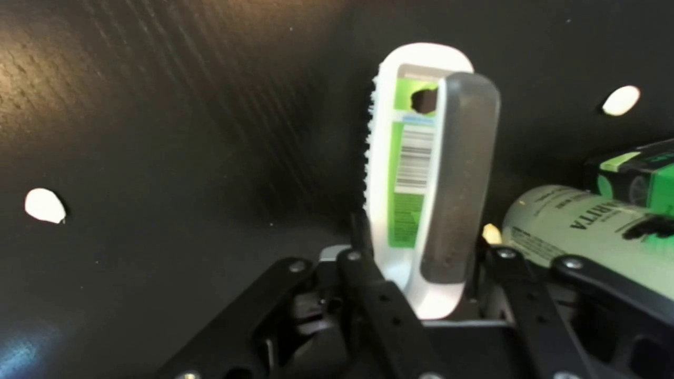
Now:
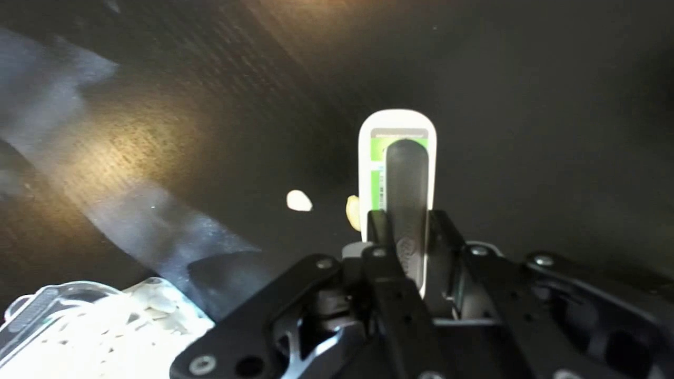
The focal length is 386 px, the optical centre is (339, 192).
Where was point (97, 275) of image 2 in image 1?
out of view
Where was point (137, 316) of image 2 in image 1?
out of view
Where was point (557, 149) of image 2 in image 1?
hidden
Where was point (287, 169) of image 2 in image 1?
[37, 156]
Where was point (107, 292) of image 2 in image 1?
out of view
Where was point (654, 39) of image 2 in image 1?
[518, 121]
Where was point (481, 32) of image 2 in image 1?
[344, 53]
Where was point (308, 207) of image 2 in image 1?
[60, 217]
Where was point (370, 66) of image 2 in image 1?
[193, 49]
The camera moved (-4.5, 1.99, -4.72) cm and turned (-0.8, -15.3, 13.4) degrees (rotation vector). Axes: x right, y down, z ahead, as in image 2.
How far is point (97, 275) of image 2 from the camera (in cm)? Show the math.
Same point in image 1: out of view, so can't triangulate
Depth ≈ 24.4 cm
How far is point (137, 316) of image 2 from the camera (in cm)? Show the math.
Same point in image 1: out of view, so can't triangulate
Depth ≈ 20.5 cm
